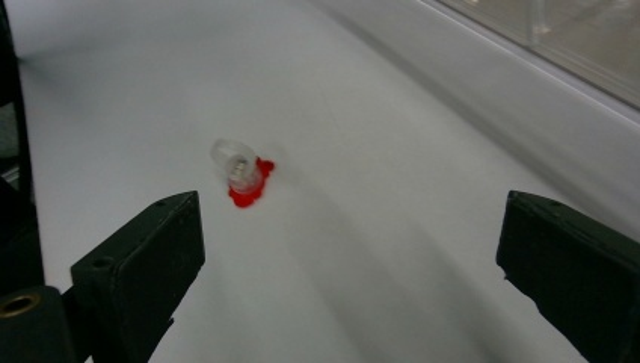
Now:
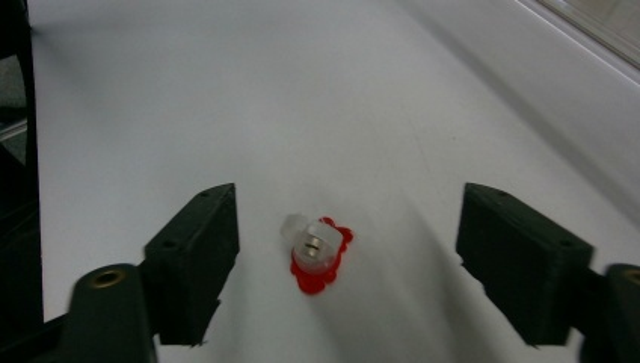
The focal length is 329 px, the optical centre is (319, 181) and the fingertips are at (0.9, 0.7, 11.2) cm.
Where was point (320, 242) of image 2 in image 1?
[244, 165]
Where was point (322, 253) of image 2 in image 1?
[246, 172]
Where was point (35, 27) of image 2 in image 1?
[22, 57]
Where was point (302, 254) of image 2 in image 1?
[232, 175]
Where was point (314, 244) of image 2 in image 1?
[240, 167]
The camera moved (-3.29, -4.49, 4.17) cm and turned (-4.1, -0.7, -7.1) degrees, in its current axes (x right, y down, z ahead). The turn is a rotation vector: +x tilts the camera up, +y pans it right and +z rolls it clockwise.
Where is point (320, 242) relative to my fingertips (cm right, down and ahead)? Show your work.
Same point in image 1: (244, 165)
Lens distortion: small
With the camera's turn undone = (244, 165) rotated by (4.1, 0.7, 7.1) degrees = (252, 132)
Disparity in y = 132 - 242 = -110 px
Pixels from centre = 132 - 181 = -49 px
Depth = (focal length * move down - pixels from centre * move ahead) / disparity = (329 * (-4.49) - (-49) * 4.17) / (-110) = (-1477.21 - (-204.33)) / (-110) = -1272.88 / (-110) = 11.6 cm
Right of the camera = (x - centre x) * depth / focal length = (320 - 319) * 11.6 / 329 = 0.0 cm
Down from the camera = (y - centre y) * depth / focal length = (242 - 181) * 11.6 / 329 = 2.2 cm
From the fingertips = (right, down, depth) - fingertips = (0.0, 2.2, 11.6) - (0.9, 0.7, 11.2) = (-0.9, 1.5, 0.4) cm
Between the fingers? maybe
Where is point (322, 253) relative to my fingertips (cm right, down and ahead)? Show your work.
Same point in image 1: (246, 172)
Lens distortion: small
With the camera's turn undone = (246, 172) rotated by (4.1, 0.7, 7.1) degrees = (253, 140)
Disparity in y = 140 - 253 = -113 px
Pixels from centre = 140 - 181 = -41 px
Depth = (focal length * move down - pixels from centre * move ahead) / disparity = (329 * (-4.49) - (-41) * 4.17) / (-113) = (-1477.21 - (-170.97)) / (-113) = -1306.24 / (-113) = 11.6 cm
Right of the camera = (x - centre x) * depth / focal length = (322 - 319) * 11.6 / 329 = 0.1 cm
Down from the camera = (y - centre y) * depth / focal length = (253 - 181) * 11.6 / 329 = 2.5 cm
From the fingertips = (right, down, depth) - fingertips = (0.1, 2.5, 11.6) - (0.9, 0.7, 11.2) = (-0.8, 1.8, 0.4) cm
Between the fingers? no
